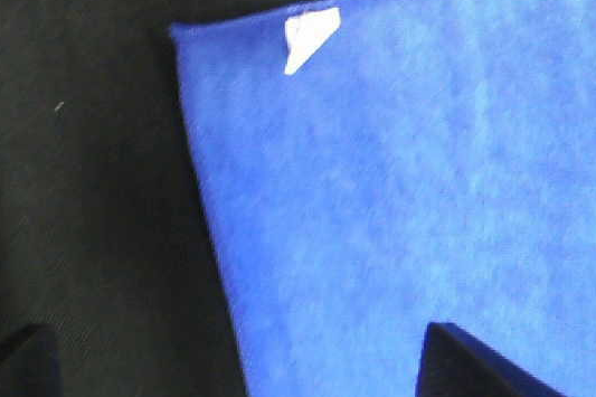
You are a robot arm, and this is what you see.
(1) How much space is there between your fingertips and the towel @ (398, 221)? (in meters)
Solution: approx. 0.179 m
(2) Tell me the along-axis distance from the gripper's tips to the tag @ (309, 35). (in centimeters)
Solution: approx. 17.5 cm
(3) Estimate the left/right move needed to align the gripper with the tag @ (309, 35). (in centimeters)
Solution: right: 3.5 cm
